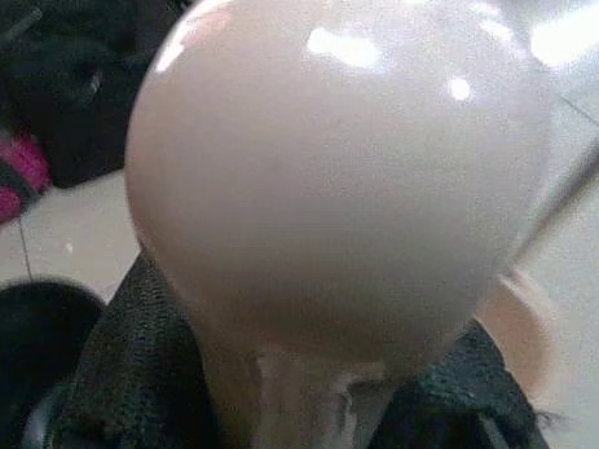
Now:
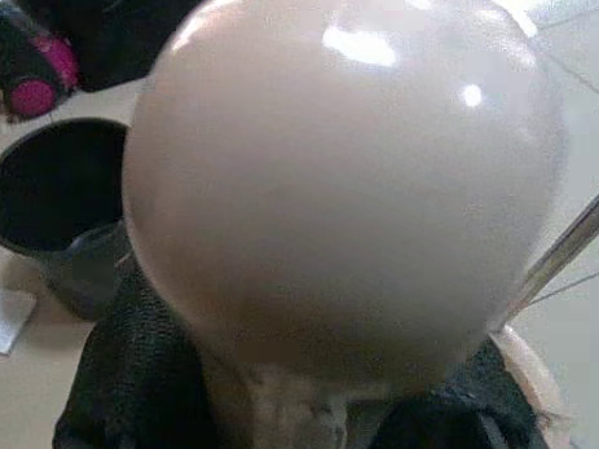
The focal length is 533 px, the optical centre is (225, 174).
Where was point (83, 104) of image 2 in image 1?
[56, 204]
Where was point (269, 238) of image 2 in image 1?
moved
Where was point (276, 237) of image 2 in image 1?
moved
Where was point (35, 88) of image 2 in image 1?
out of view
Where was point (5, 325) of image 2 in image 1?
out of view
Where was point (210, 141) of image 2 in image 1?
moved
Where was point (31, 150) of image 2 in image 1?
out of view
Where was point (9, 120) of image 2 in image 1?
out of view
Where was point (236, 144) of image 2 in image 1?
moved
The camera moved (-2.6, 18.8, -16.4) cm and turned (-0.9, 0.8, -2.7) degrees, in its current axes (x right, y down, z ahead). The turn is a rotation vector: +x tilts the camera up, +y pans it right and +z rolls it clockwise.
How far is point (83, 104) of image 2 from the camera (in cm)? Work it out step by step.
Match in image 1: (56, 204)
Lens distortion: small
Corrected for the turn = (56, 204) rotated by (0.9, -0.8, 2.7) degrees = (47, 188)
Parallax in y = 188 - 104 = 84 px
Pixels from centre = 188 - 174 = 14 px
Depth = (focal length * move down - pixels from centre * move ahead) / parallax = (533 * 18.8 - 14 * (-16.4)) / 84 = (10020.4 - (-229.6)) / 84 = 10250 / 84 = 122.0 cm
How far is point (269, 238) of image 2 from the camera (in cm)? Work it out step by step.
Match in image 1: it moved, so can't triangulate
Depth by eye ≈ 4.6 cm
